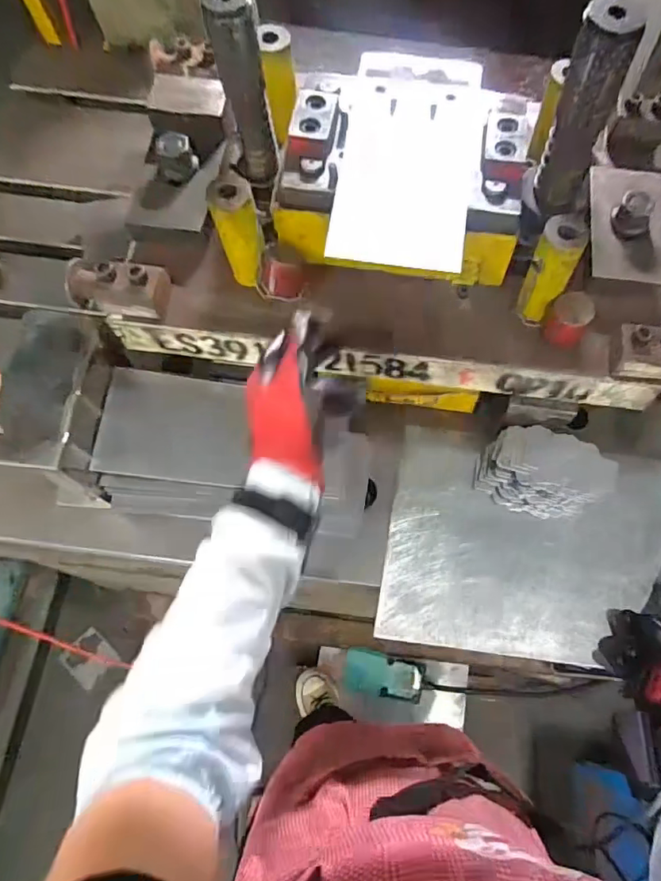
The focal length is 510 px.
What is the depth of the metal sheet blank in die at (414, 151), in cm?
48.6
